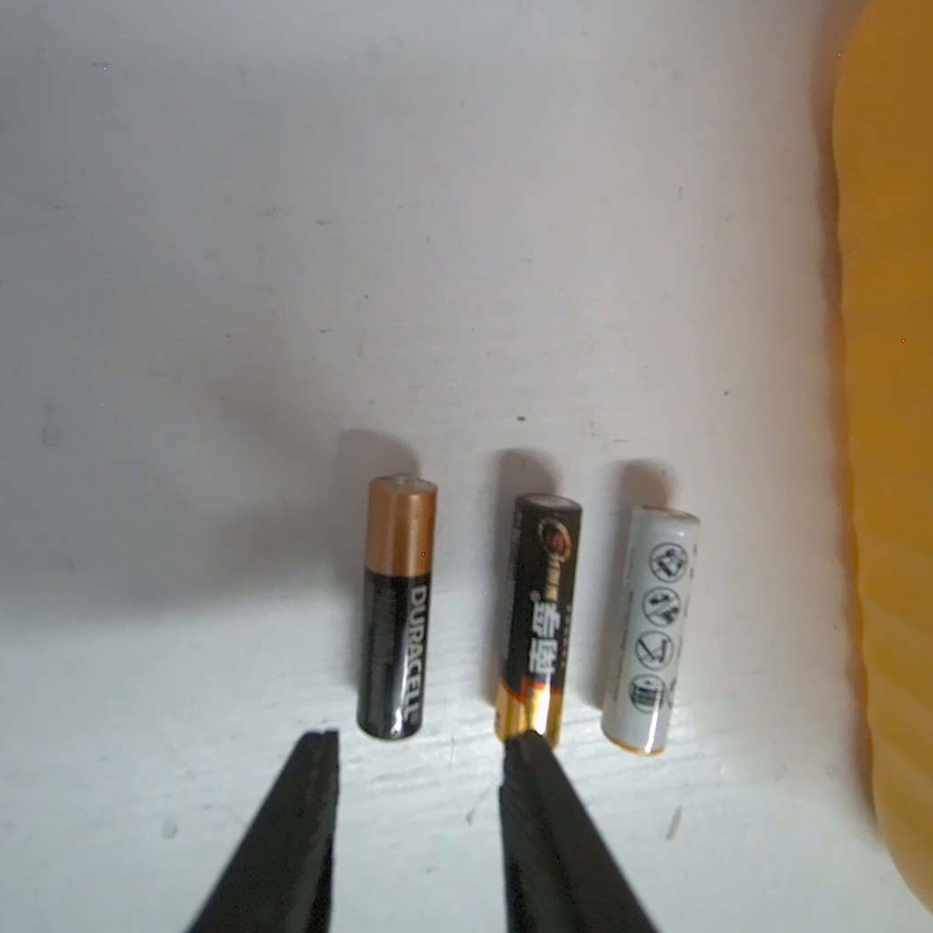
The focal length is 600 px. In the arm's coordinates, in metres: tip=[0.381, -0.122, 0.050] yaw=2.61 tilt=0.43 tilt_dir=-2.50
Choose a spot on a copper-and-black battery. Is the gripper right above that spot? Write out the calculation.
Copper-and-black battery: pixel (395, 622)
Going straight down, the gripper lands at: (403, 674)
Error right in the image ~ -0.002 m
Error up in the image ~ 0.011 m
Image right, in the arm's axes = (cos(yaw), sin(yaw)) = (cos(2.61), sin(2.61)) = (-0.862, 0.507)
Image up, in the arm's axes = (-sin(yaw), cos(yaw)) = (-0.507, -0.862)
Move = error right * image right + error up * image up = -0.002 * (-0.862, 0.507) + 0.011 * (-0.507, -0.862) = (-0.004, -0.010) m
New position = tip + move = (0.381, -0.122) + (-0.004, -0.010) = (0.377, -0.132) m
Length of the move = sqrt((-0.004)**2 + (-0.010)**2) = 0.011 m
Lined up (within 0.02 m)? 0.011 < 0.02, so yes
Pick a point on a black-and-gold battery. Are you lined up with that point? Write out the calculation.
Black-and-gold battery: pixel (540, 614)
Going straight down, the gripper lands at: (403, 674)
Error right in the image ~ 0.028 m
Error up in the image ~ 0.011 m
Image right, in the arm's axes = (cos(yaw), sin(yaw)) = (cos(2.61), sin(2.61)) = (-0.862, 0.507)
Image up, in the arm's axes = (-sin(yaw), cos(yaw)) = (-0.507, -0.862)
Move = error right * image right + error up * image up = 0.028 * (-0.862, 0.507) + 0.011 * (-0.507, -0.862) = (-0.030, 0.005) m
New position = tip + move = (0.381, -0.122) + (-0.030, 0.005) = (0.351, -0.117) m
Length of the move = sqrt((-0.030)**2 + 0.005**2) = 0.030 m
Lined up (within 0.02 m)? 0.030 >= 0.02, so no
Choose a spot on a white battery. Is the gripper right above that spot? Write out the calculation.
White battery: pixel (652, 627)
Going straight down, the gripper lands at: (403, 674)
Error right in the image ~ 0.053 m
Error up in the image ~ 0.007 m
Image right, in the arm's axes = (cos(yaw), sin(yaw)) = (cos(2.61), sin(2.61)) = (-0.862, 0.507)
Image up, in the arm's axes = (-sin(yaw), cos(yaw)) = (-0.507, -0.862)
Move = error right * image right + error up * image up = 0.053 * (-0.862, 0.507) + 0.007 * (-0.507, -0.862) = (-0.049, 0.021) m
New position = tip + move = (0.381, -0.122) + (-0.049, 0.021) = (0.332, -0.101) m
Length of the move = sqrt((-0.049)**2 + 0.021**2) = 0.053 m
Lined up (within 0.02 m)? 0.053 >= 0.02, so no
